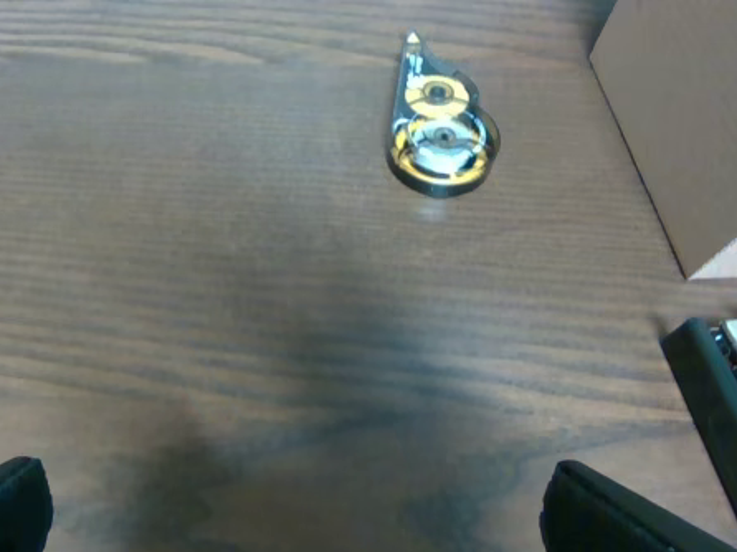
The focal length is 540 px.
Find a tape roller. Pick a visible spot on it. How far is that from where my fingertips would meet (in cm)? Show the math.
Where the fingertips would meet: pixel (287, 488), depth: about 9.5 cm
Tape roller: pixel (443, 141), depth: about 22.9 cm
Forward = object depth - fingertip depth = 22.9 - 9.5 = 13.4 cm
Right of the fingertips: about 6.5 cm
Down from the fingertips: about -10.1 cm
Distance = sqrt(forward^2 + right^2 + down^2) = sqrt(13.4^2 + 6.5^2 + (-10.1)^2) = 18.0 cm
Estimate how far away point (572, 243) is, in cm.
21.7
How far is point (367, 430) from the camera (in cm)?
18.2
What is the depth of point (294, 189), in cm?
23.3
